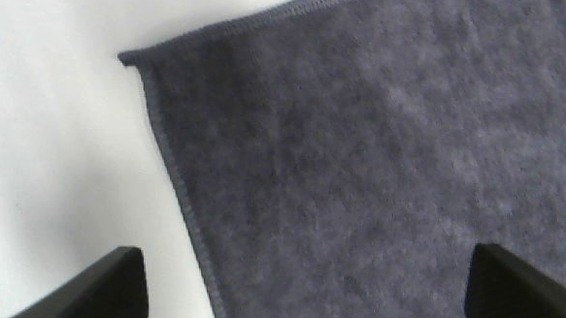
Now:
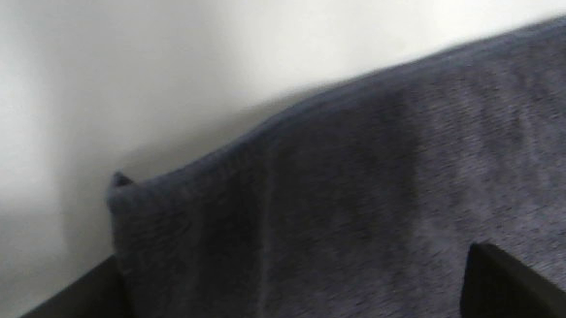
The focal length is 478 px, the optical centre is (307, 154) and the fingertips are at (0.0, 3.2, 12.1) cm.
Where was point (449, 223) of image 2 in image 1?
[417, 92]
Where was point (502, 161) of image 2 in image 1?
[453, 49]
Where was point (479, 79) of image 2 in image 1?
out of view
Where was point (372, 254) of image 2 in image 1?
[362, 109]
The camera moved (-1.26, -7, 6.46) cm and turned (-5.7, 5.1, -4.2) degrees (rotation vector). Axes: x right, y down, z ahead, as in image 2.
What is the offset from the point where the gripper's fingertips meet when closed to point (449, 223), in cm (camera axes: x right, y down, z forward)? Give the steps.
Same point in image 1: (417, 92)
Lens distortion: small
With the camera's turn undone = (417, 92) rotated by (5.7, -5.1, 4.2) degrees = (380, 51)
Parallax in y = 51 - 223 = -172 px
Pixels from centre = 51 - 154 = -103 px
Depth = (focal length * move down - pixels from centre * move ahead) / parallax = (478 * (-7) - (-103) * 6.46) / (-172) = (-3346 - (-665.38)) / (-172) = -2680.62 / (-172) = 15.6 cm
Right of the camera = (x - centre x) * depth / focal length = (449 - 307) * 15.6 / 478 = 4.6 cm
Down from the camera = (y - centre y) * depth / focal length = (223 - 154) * 15.6 / 478 = 2.3 cm
From the fingertips = (right, down, depth) - fingertips = (4.6, 2.3, 15.6) - (0.0, 3.2, 12.1) = (4.6, -0.9, 3.5) cm
Is that point where the fingertips would close? no
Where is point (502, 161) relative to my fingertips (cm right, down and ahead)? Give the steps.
Same point in image 1: (453, 49)
Lens distortion: small
With the camera's turn undone = (453, 49) rotated by (5.7, -5.1, 4.2) degrees = (420, 11)
Parallax in y = 11 - 161 = -150 px
Pixels from centre = 11 - 154 = -143 px
Depth = (focal length * move down - pixels from centre * move ahead) / parallax = (478 * (-7) - (-143) * 6.46) / (-150) = (-3346 - (-923.78)) / (-150) = -2422.22 / (-150) = 16.1 cm
Right of the camera = (x - centre x) * depth / focal length = (502 - 307) * 16.1 / 478 = 6.6 cm
Down from the camera = (y - centre y) * depth / focal length = (161 - 154) * 16.1 / 478 = 0.2 cm
From the fingertips = (right, down, depth) - fingertips = (6.6, 0.2, 16.1) - (0.0, 3.2, 12.1) = (6.6, -3.0, 4.0) cm
Is that point where the fingertips would close? no
